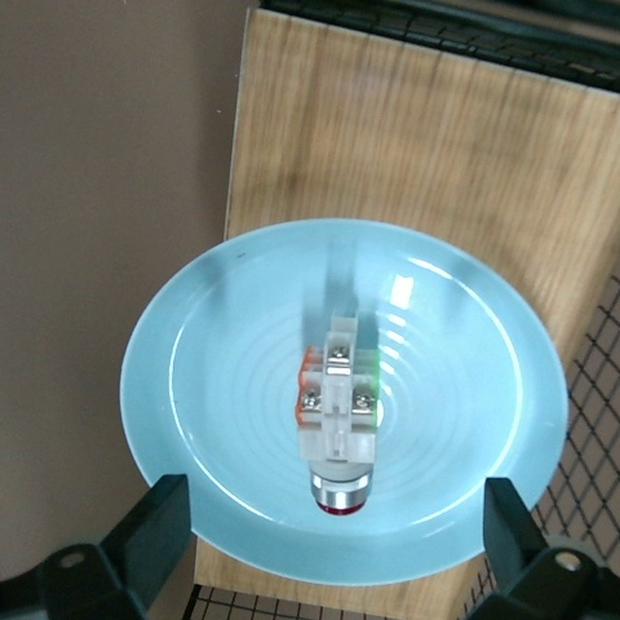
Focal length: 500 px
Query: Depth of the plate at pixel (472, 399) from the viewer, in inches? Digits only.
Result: 9
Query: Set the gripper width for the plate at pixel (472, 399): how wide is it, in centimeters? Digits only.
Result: 18
